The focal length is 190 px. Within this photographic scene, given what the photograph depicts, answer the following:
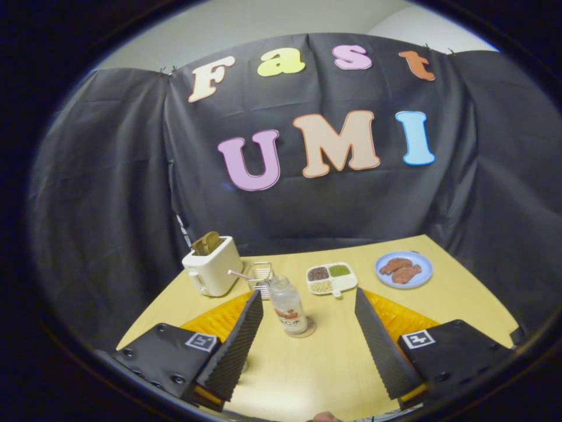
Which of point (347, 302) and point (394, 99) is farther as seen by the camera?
point (394, 99)

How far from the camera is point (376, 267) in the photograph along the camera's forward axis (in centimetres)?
55.6

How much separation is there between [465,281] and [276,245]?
0.877 m

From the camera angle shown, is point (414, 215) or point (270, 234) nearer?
point (414, 215)

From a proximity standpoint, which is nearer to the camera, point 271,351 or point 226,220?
point 271,351

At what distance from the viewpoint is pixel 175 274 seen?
1.033 meters

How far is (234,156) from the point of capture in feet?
2.928

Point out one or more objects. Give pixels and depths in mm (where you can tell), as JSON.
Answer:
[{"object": "white divided tray", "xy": [331, 278], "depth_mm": 579}, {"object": "boxy cream toaster", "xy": [212, 265], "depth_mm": 567}, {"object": "small wire rack", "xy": [263, 274]}, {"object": "bottle", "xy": [288, 303], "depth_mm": 333}, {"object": "coaster", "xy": [308, 332], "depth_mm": 380}, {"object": "table", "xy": [460, 305], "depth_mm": 281}]

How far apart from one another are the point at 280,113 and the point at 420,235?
915 millimetres

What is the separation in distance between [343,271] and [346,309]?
184 millimetres

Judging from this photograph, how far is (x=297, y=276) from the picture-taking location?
0.645m

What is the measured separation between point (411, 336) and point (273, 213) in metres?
0.890

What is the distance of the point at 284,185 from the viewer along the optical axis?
876 millimetres

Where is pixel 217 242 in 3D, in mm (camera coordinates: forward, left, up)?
(680, 239, -129)

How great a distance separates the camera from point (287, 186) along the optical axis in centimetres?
87.5

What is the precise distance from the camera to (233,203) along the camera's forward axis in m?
0.975

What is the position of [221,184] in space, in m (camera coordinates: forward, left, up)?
(0.959, 0.311, 0.158)

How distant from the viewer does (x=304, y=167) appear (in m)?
0.826
